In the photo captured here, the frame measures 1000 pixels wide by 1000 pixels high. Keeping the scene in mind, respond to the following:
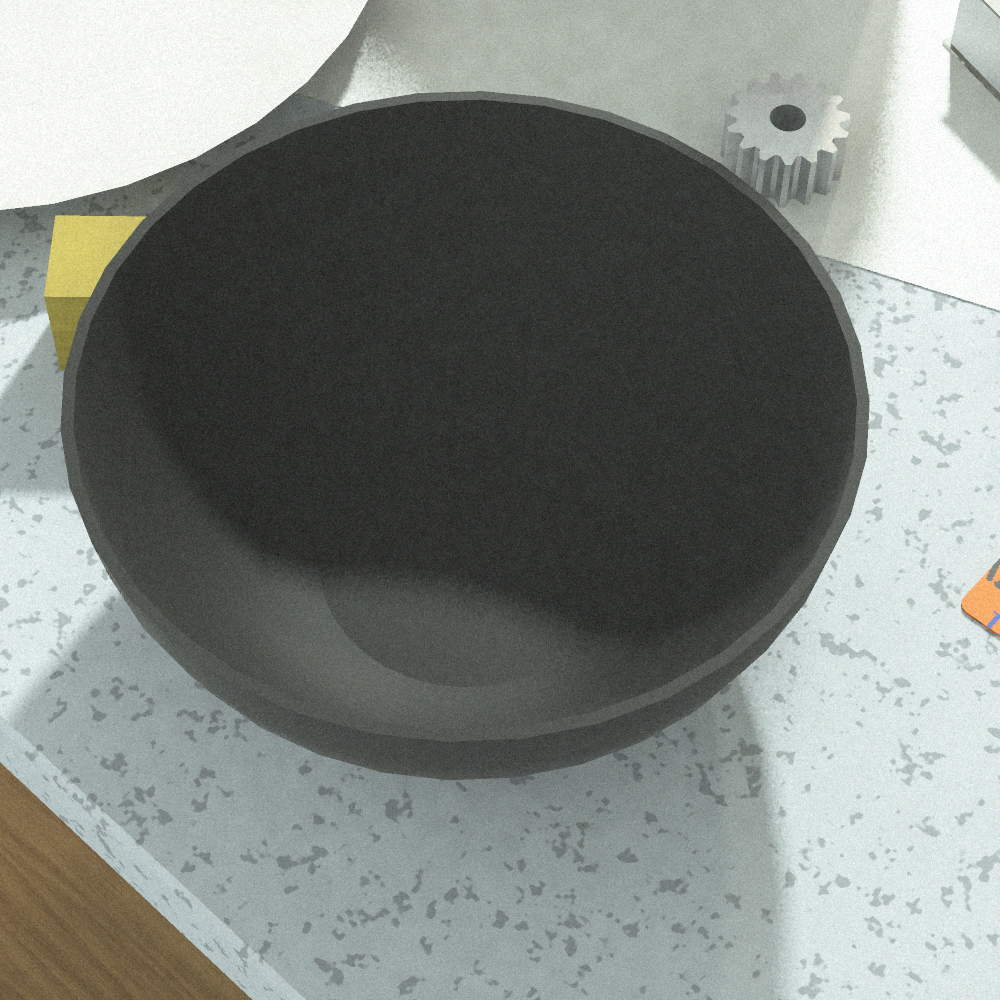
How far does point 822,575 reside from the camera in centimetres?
66.2

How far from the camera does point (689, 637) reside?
24.82 inches

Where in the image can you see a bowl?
(465, 430)

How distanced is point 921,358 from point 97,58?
10.27 inches

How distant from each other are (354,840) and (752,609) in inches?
4.41

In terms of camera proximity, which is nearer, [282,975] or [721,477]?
[282,975]

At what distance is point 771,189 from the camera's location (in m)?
0.732

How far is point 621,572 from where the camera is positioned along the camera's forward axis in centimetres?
65.7

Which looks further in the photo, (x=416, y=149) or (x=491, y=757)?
(x=416, y=149)

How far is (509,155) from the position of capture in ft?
2.173

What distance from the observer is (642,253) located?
26.21 inches

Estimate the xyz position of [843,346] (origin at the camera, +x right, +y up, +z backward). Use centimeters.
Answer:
(8.2, 3.7, -60.9)

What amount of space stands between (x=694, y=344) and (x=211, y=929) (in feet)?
0.641

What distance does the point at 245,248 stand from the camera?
656mm

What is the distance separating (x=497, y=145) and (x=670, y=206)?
4.8 cm

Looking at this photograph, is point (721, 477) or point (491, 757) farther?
point (721, 477)

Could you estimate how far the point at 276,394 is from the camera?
0.670 metres

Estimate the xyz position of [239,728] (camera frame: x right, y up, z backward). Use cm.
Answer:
(-6.5, -5.7, -63.6)
